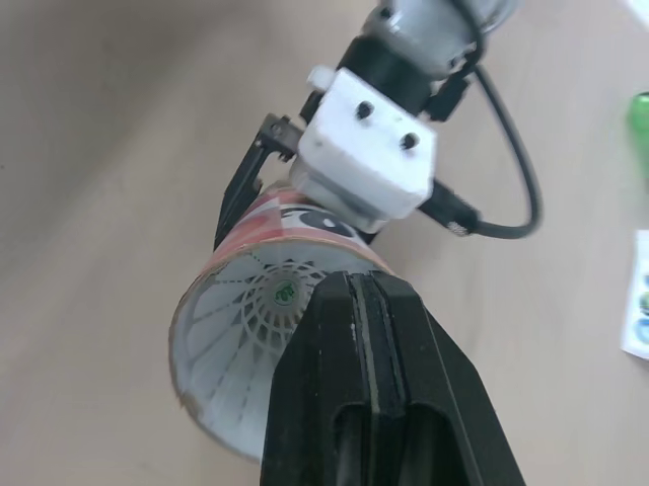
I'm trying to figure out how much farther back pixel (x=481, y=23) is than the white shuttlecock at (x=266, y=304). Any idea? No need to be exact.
1in
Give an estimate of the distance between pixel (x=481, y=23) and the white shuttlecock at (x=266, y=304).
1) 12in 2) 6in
2)
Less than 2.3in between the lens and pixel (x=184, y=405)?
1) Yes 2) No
2)
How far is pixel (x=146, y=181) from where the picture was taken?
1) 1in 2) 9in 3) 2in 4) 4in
2)
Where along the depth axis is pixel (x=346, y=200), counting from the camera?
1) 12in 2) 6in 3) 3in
2)
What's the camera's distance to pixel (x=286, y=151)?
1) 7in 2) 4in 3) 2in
1)
